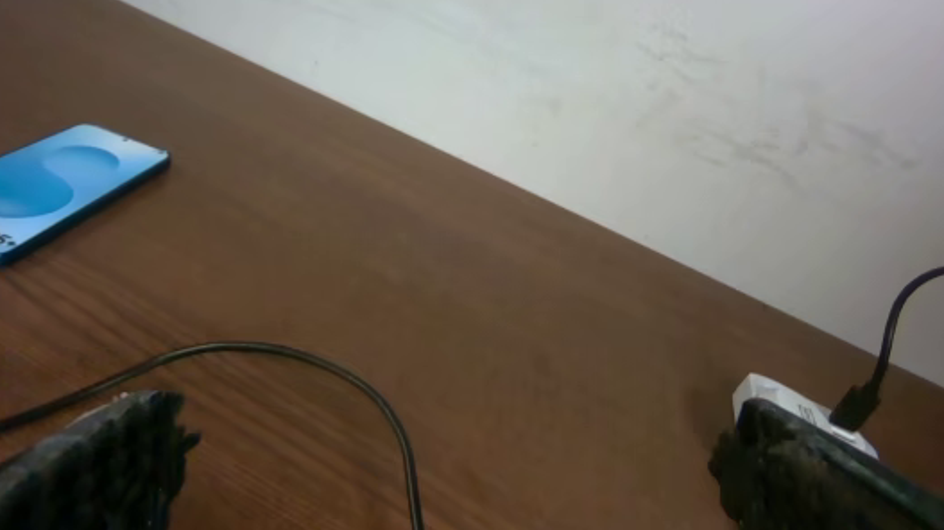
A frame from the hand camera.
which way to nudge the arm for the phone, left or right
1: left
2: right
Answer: 1: left
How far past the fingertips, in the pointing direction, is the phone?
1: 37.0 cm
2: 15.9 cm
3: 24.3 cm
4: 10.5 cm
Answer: 3: 24.3 cm
